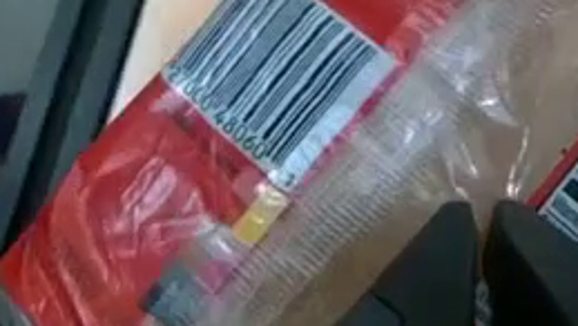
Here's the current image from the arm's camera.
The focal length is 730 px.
- Is point [456, 81] or is point [103, 16] the farther one from the camera? Answer in a sentence.
- Point [103, 16] is further.
- Please determine how far apart point [456, 81] and point [103, 16] are. Give it in m. Roughly is fine. Answer in a sentence.
- They're about 0.07 m apart.
- How far does the camera sit from point [480, 54], in m? Roughly is fine. Tell me briefly.
- Close to 0.10 m.
- How far is point [106, 224] from where the picture was taken, in m? Roughly is fine. Tell me briefly.
- Close to 0.11 m.
- Point [480, 54] from point [405, 168], distance, in m? Roughly is fine. Answer in a sentence.
- My estimate is 0.02 m.
